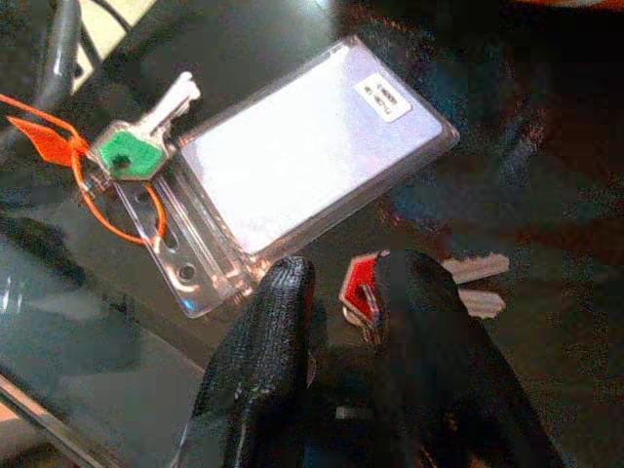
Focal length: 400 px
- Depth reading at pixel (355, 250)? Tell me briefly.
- 12.1 cm, roughly.
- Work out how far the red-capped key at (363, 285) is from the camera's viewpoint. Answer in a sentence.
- It's roughly 11.4 cm from the lens.
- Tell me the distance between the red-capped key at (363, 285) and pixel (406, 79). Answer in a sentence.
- It's about 8.0 cm.
